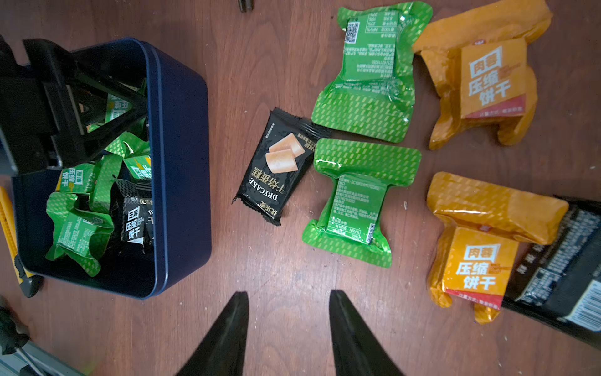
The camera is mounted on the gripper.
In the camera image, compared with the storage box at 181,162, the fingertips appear lower.
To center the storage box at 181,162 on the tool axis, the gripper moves 3.6 inches left and 1.1 inches up.
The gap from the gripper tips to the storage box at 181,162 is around 5.3 inches.
